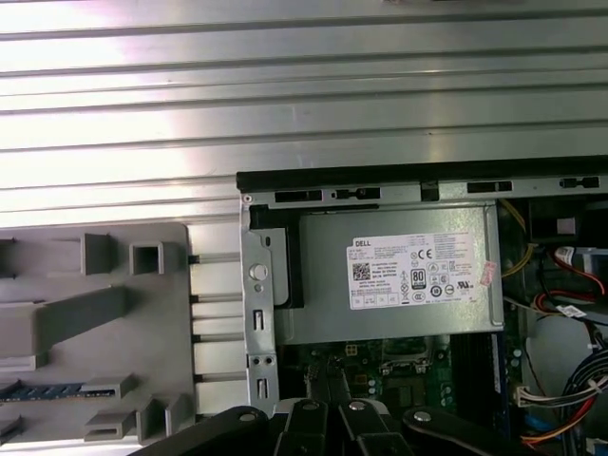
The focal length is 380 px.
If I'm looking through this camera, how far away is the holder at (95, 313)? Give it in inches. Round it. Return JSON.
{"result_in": 12}
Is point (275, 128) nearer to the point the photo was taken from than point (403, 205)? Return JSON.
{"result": false}
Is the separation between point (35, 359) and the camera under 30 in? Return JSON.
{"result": true}
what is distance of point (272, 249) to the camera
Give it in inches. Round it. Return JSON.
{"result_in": 8}
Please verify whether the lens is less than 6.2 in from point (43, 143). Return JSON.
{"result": false}
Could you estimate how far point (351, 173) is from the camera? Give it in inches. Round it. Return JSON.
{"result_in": 8}
